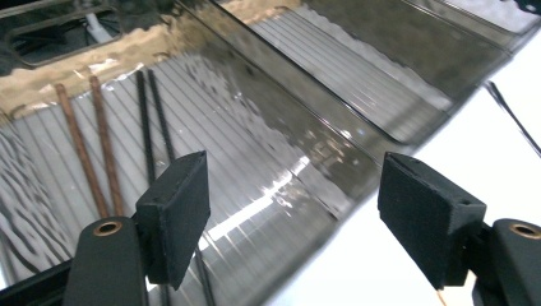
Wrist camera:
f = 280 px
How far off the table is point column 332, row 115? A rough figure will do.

0.07 m

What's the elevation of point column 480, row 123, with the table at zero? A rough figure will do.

0.00 m

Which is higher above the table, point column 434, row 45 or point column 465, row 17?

point column 465, row 17

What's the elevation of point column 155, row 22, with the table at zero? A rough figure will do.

0.03 m

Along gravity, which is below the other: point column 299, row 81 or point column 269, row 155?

point column 269, row 155

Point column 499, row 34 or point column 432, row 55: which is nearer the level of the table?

point column 432, row 55

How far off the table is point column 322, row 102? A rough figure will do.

0.07 m

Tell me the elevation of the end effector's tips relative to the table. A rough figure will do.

0.10 m

